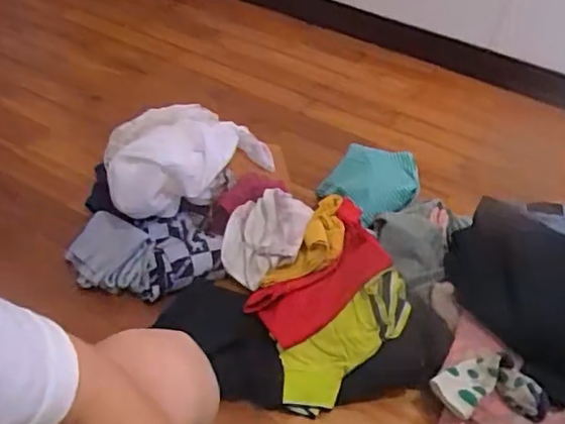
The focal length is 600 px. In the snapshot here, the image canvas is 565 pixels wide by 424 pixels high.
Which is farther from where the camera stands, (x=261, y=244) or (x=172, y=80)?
(x=172, y=80)

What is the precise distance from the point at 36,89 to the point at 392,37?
1.053 meters

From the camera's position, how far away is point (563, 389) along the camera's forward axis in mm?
971

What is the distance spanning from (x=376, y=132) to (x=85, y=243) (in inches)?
32.06

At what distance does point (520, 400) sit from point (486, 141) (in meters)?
0.828

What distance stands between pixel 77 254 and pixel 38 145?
0.380m

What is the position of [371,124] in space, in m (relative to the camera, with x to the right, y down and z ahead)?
(0.237, -0.231, 1.587)

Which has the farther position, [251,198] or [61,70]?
[61,70]

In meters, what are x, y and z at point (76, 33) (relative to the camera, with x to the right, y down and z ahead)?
(-0.640, -0.552, 1.858)

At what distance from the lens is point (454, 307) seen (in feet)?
3.349

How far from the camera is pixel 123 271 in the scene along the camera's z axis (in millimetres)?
1057

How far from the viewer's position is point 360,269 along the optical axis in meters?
0.996

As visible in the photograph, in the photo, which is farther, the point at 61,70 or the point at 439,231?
the point at 61,70

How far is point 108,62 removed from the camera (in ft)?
5.319

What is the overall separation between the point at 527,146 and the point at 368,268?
0.774m

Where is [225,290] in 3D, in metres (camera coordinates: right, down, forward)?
(-0.103, 0.141, 1.084)

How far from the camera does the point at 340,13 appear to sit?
1874 millimetres

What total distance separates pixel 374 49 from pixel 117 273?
118.4cm

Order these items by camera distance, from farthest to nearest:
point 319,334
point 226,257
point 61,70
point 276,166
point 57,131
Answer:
point 61,70, point 57,131, point 276,166, point 226,257, point 319,334

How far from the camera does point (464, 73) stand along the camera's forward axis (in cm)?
180.5

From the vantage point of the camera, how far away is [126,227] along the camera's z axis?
1116mm

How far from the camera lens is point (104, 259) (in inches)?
42.61

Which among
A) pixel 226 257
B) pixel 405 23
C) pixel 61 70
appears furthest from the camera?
pixel 405 23
